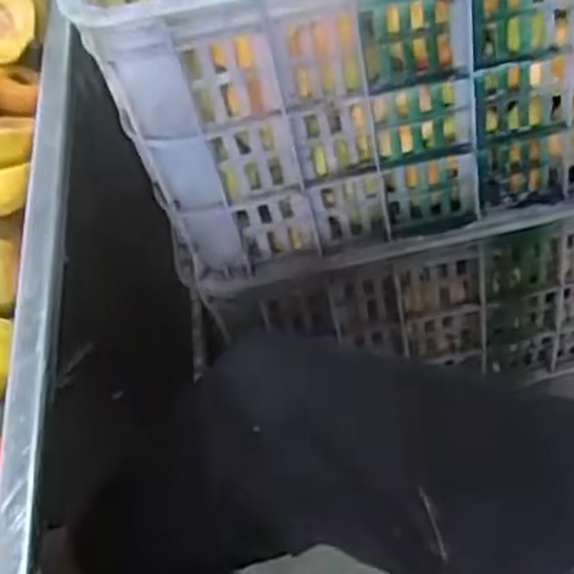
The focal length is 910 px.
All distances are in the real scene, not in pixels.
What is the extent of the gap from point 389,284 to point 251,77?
9.71 inches

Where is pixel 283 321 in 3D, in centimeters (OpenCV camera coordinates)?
(-0.1, 3.1, 83.1)

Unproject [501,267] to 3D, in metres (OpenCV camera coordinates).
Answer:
(0.196, -0.018, 0.815)

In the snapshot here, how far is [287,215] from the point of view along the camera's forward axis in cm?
72.8

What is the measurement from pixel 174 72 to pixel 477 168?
25.3 cm

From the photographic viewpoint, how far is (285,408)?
537mm

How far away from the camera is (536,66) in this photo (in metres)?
0.652

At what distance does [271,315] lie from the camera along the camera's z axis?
821 mm

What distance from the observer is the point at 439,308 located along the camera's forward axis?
2.724 ft

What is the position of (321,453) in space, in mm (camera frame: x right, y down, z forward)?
(21, 97, 532)

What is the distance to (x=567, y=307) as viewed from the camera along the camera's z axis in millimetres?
865

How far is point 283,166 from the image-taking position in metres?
0.702

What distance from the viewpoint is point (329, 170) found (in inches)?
27.71

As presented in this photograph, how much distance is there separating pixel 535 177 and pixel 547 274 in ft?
0.398

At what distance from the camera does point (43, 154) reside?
608 millimetres
